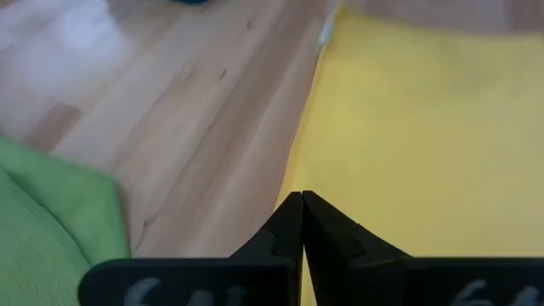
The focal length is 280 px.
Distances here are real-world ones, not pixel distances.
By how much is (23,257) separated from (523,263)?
20.8 cm

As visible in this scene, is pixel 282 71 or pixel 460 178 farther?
pixel 282 71

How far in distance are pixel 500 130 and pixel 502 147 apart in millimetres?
15

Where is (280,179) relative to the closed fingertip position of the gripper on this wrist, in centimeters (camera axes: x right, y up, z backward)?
(-0.7, 0.4, -6.8)

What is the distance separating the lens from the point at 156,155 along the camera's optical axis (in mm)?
190

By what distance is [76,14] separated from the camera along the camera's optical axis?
0.952ft

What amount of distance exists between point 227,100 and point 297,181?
0.089m

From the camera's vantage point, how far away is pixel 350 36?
0.848ft

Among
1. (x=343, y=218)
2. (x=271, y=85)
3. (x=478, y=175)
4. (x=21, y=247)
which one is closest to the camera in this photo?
(x=343, y=218)

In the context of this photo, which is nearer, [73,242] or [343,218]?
[343,218]

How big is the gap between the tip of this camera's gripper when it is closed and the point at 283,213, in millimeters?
28

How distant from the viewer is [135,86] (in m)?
0.228

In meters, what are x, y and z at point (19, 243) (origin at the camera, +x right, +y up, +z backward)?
(-0.143, -0.049, -0.152)

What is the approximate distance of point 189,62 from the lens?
243mm

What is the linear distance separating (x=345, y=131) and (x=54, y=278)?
0.634ft

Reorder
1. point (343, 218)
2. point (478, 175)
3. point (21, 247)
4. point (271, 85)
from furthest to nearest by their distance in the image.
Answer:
point (271, 85) → point (478, 175) → point (21, 247) → point (343, 218)

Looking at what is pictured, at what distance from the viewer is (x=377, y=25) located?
26.7cm

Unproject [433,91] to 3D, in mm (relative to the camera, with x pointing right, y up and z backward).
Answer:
(127, 51, -217)

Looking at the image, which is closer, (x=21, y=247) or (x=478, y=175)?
(x=21, y=247)

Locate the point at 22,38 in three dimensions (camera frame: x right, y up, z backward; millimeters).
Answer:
(-247, 115, -268)

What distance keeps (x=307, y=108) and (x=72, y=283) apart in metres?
0.179

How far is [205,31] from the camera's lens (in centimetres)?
26.7

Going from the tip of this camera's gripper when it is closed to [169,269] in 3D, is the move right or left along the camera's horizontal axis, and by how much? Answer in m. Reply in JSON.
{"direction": "left", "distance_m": 0.023}

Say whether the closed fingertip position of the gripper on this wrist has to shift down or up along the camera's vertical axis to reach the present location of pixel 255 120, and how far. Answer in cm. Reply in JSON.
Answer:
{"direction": "up", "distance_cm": 4.5}

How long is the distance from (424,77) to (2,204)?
30.7 centimetres

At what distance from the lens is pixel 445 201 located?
0.166m

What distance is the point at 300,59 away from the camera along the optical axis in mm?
242
